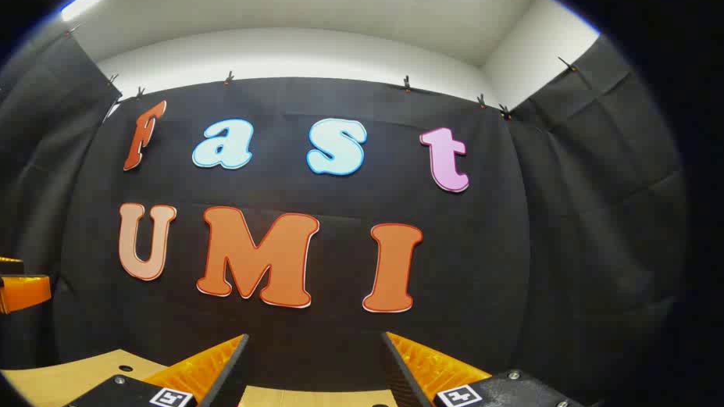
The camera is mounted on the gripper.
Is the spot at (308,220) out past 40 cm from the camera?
Yes.
